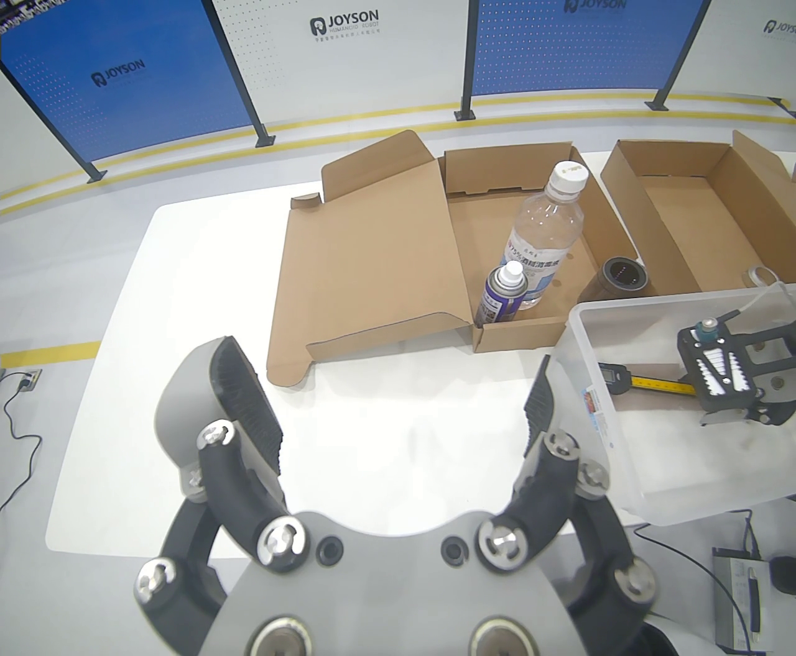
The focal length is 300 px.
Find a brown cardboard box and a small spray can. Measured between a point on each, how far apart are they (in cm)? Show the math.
Brown cardboard box: at (706, 212), depth ≈ 45.4 cm
Small spray can: at (507, 283), depth ≈ 30.3 cm
Difference across the image ≈ 43.6 cm
Depth difference = 45.4 - 30.3 = 15.1 cm
Straight-line distance = sqrt(difference across the image^2 + depth difference^2) = sqrt(43.6^2 + 15.1^2) = 46.1 cm
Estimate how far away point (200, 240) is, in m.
0.53
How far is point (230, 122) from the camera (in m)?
2.09
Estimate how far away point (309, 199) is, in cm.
51.6
